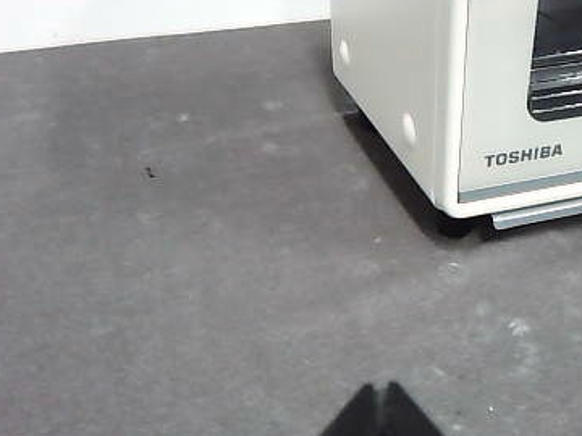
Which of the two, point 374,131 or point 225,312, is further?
point 374,131

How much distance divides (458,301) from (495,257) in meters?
0.042

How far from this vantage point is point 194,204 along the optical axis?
17.15 inches

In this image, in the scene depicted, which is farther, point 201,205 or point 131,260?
point 201,205

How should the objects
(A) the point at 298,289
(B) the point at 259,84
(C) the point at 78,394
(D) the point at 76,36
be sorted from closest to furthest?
1. (C) the point at 78,394
2. (A) the point at 298,289
3. (B) the point at 259,84
4. (D) the point at 76,36

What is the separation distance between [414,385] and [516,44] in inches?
6.03

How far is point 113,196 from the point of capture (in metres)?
0.450

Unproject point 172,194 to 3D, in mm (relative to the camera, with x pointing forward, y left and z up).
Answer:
(447, 70, 14)

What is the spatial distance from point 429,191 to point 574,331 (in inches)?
3.88

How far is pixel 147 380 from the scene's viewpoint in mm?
311

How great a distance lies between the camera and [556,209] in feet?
1.193

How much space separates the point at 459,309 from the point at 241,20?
45.8 cm

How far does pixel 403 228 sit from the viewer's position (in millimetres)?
396

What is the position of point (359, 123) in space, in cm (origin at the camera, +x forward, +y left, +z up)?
(51.9, -4.9, 6.7)

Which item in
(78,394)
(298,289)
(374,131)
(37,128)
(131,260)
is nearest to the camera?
(78,394)

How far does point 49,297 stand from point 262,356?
11.5cm

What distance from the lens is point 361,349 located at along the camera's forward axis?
31.5cm

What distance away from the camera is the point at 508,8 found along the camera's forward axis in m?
0.303

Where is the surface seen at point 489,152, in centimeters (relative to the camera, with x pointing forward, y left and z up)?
(33.9, -9.3, 3.1)

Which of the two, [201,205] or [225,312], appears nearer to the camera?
[225,312]

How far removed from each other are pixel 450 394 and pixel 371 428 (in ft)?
0.649

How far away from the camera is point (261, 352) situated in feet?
1.047

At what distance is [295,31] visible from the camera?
0.708 meters
